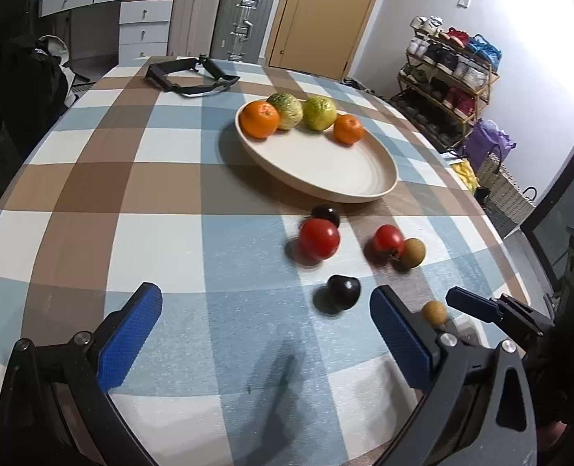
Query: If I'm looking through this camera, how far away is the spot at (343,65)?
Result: 218.1 centimetres
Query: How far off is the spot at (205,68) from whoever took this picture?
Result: 36.0 centimetres
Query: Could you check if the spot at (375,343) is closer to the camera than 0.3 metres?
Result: Yes
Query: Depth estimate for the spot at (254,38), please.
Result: 130.7 centimetres
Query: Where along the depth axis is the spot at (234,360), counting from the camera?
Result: 12.9 centimetres
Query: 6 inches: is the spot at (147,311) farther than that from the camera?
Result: No
